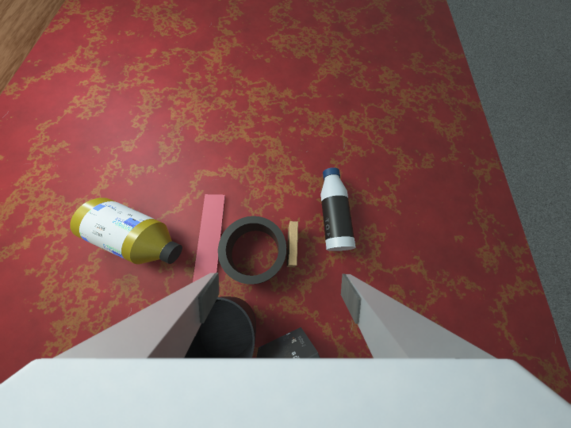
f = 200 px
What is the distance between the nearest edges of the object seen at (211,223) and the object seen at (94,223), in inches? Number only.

0.9

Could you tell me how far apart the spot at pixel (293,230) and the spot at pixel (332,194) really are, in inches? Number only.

3.5

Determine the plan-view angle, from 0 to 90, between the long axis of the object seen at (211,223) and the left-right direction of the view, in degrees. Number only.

90

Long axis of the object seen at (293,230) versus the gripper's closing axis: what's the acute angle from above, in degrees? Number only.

88

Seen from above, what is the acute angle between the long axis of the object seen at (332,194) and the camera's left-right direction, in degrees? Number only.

88

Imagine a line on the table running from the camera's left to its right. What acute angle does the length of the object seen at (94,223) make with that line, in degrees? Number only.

23

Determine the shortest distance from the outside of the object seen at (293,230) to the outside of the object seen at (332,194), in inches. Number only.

1.8

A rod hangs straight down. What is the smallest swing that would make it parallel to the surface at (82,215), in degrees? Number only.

84

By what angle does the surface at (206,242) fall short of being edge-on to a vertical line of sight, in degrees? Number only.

90

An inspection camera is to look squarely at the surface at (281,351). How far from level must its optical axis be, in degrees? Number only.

0

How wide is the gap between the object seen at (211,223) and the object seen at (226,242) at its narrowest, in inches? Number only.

0.4

